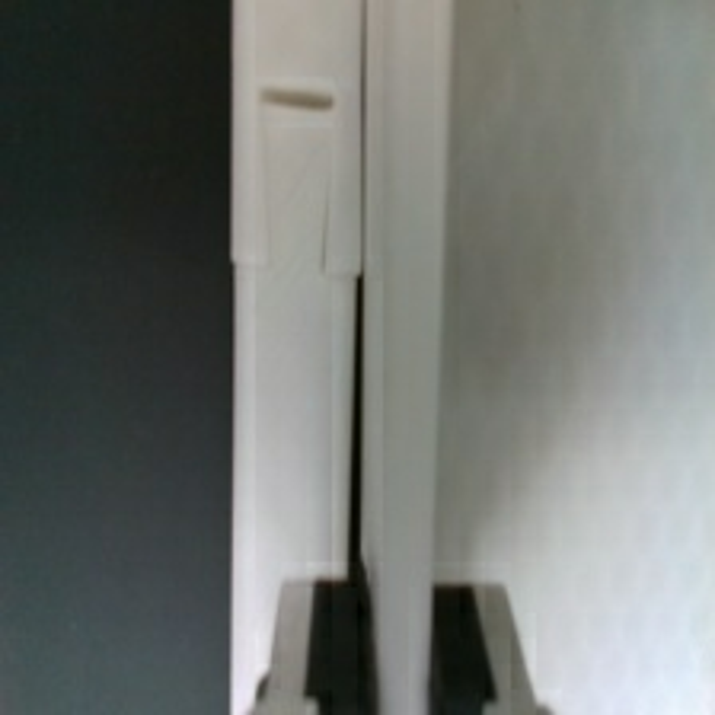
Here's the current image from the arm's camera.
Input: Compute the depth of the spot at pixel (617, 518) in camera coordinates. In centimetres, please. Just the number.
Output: 13.6
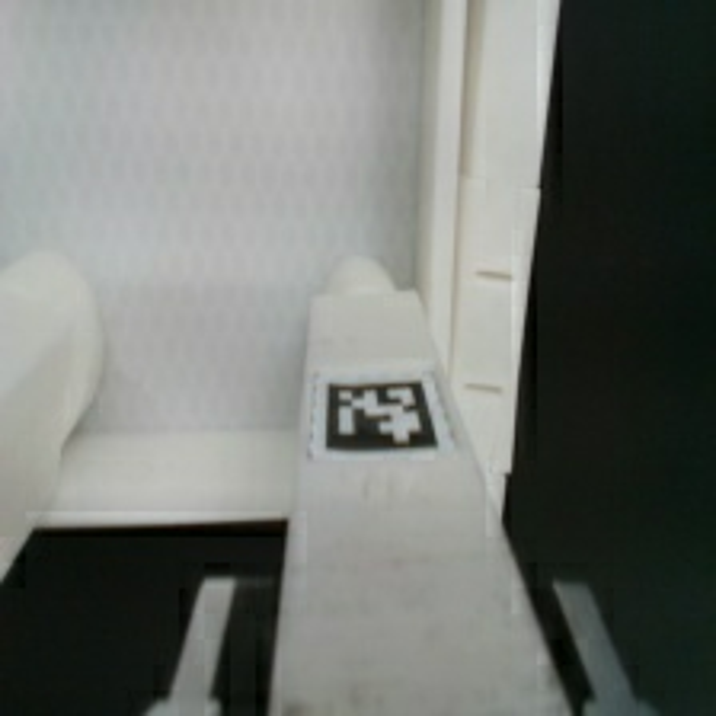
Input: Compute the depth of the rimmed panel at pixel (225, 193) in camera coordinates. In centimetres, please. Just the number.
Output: 16.7
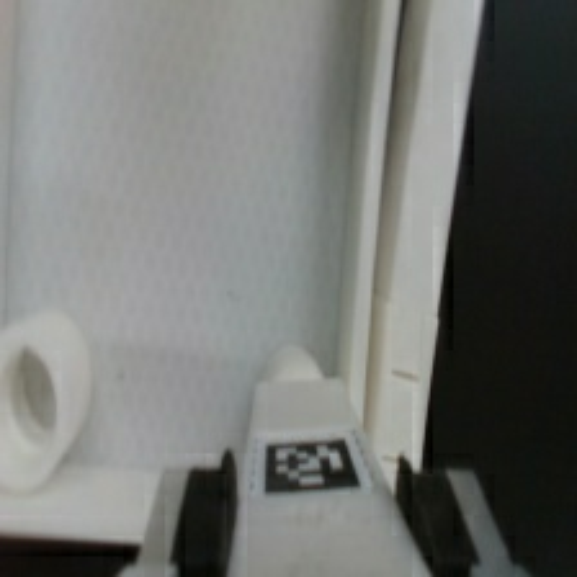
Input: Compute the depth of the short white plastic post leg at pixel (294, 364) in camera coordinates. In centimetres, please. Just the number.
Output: 17.7
